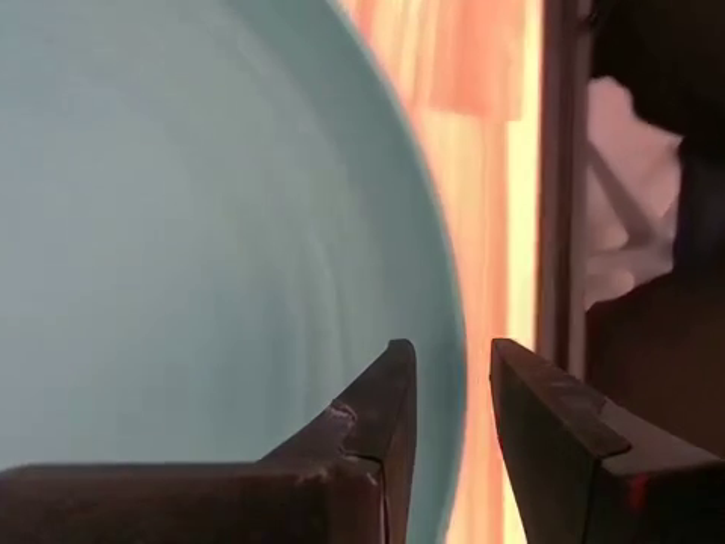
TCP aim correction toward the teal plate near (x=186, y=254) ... 3.0 inches left / 0.5 inches up
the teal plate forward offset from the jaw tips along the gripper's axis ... 1.6 inches
